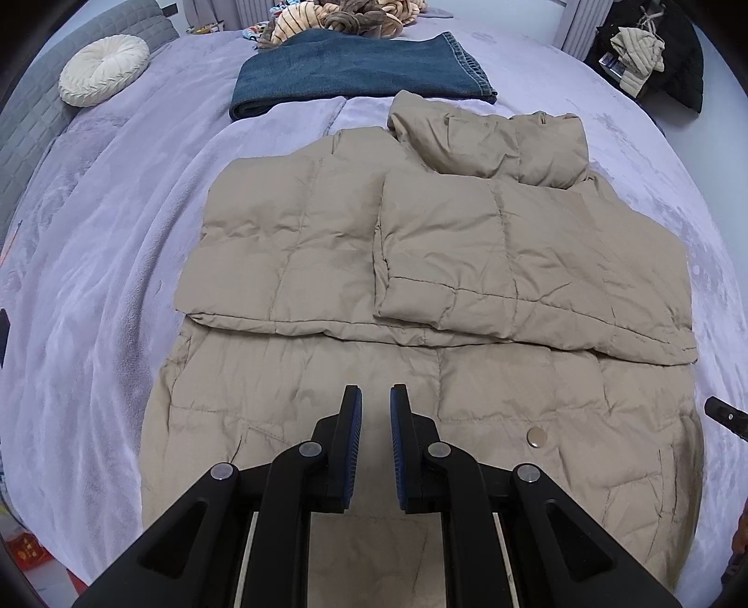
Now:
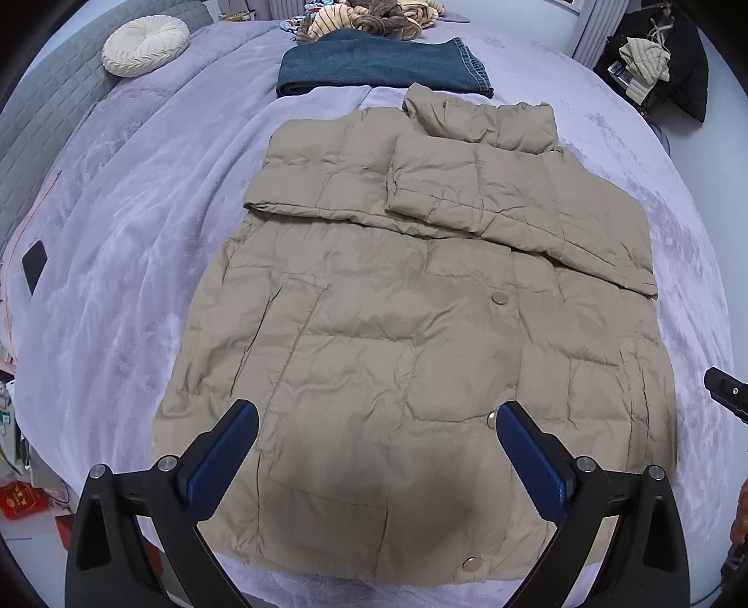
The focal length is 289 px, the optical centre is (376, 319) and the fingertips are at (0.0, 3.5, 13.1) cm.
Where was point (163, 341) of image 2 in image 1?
[126, 471]
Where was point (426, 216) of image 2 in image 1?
[437, 321]
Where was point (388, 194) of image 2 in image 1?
[377, 285]
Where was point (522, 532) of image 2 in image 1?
out of view
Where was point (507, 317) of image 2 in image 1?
[546, 464]
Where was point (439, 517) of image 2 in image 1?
out of view
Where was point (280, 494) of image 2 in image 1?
out of view
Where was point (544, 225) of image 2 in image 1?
[593, 310]
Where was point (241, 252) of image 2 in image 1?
[183, 384]
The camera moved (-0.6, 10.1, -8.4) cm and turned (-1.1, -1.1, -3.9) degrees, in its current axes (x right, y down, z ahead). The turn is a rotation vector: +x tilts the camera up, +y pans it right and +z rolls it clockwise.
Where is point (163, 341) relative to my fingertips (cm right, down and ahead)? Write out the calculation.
Match in image 1: (126, 471)
Lens distortion: too large to triangulate
Depth ≈ 24.7 cm
Right of the camera ≈ -22.7 cm
Down from the camera ≈ 2.3 cm
From the fingertips = (right, down, depth) - fingertips = (-22.7, 2.3, 24.7) - (0.0, 3.5, 13.1) = (-22.7, -1.2, 11.6) cm
Would closing now pinch that exact spot? no
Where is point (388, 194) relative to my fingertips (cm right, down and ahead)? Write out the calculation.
Match in image 1: (377, 285)
Lens distortion: too large to triangulate
Depth ≈ 27.5 cm
Right of the camera ≈ 1.2 cm
Down from the camera ≈ -12.7 cm
From the fingertips = (right, down, depth) - fingertips = (1.2, -12.7, 27.5) - (0.0, 3.5, 13.1) = (1.2, -16.2, 14.4) cm
Would closing now pinch that exact spot? no
